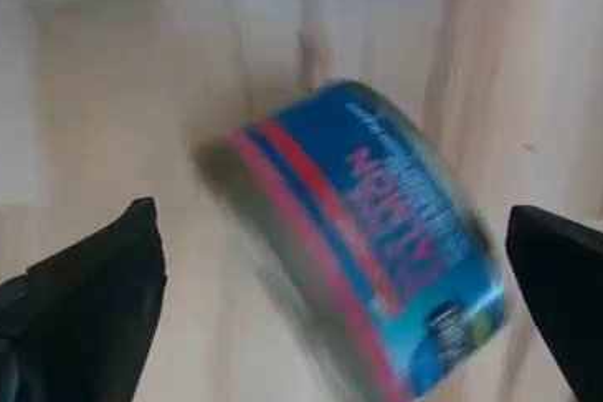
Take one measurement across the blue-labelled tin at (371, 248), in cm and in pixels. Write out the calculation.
Actual span ≈ 6.9 cm
Opposite edges: (286, 109), (448, 374)
Span in the image = √((448 − 286)² + (374 − 109)²) = 311 px
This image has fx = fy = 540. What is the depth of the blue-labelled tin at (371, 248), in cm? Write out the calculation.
Distance from the camera = focal length × actual span / span in the image = 540 × 6.9 / 311 = 12.0 cm
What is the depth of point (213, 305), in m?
0.187
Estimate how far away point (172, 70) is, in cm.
16.0
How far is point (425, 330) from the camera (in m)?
0.111
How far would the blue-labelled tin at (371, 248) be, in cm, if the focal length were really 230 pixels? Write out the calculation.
Distance from the camera = focal length × actual span / span in the image = 230 × 6.9 / 311 = 5.1 cm
